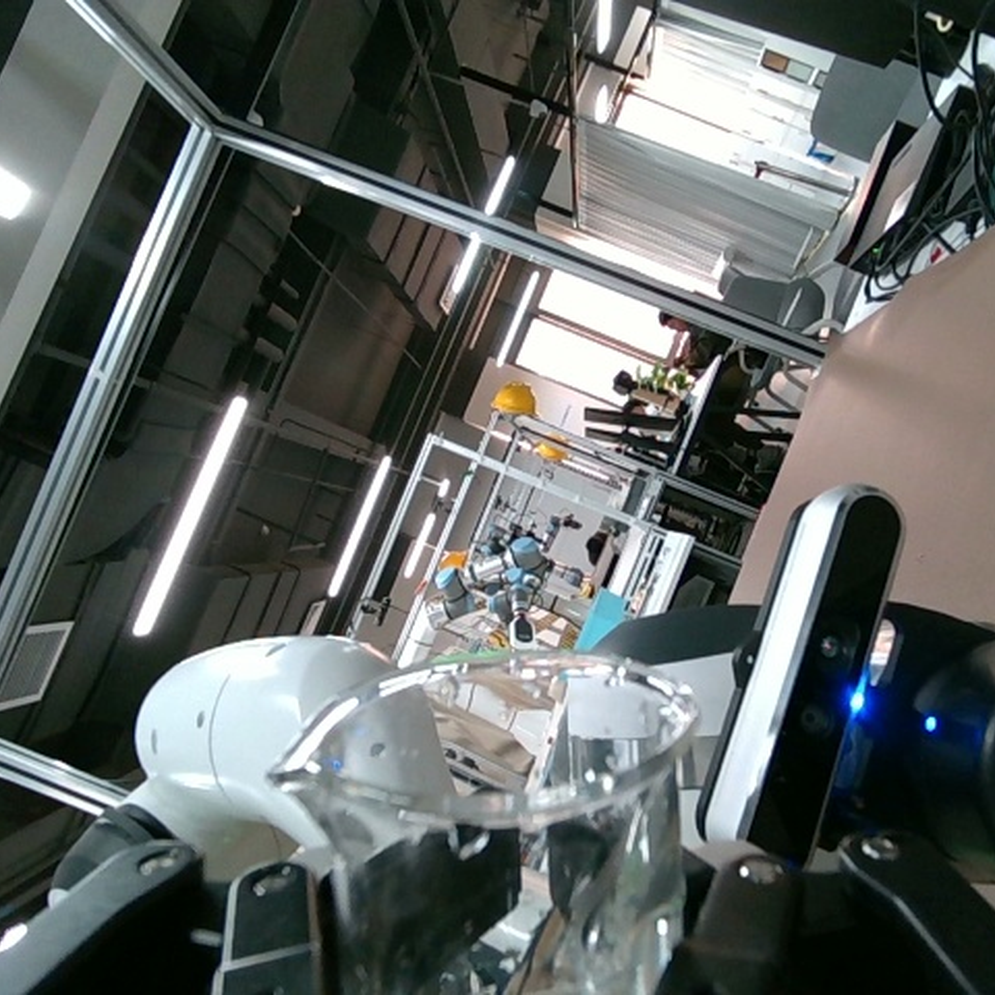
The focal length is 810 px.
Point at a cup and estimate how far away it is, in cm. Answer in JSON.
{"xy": [490, 797], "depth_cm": 9.9}
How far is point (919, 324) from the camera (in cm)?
93.8
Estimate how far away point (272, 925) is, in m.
0.100
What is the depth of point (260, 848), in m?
0.542
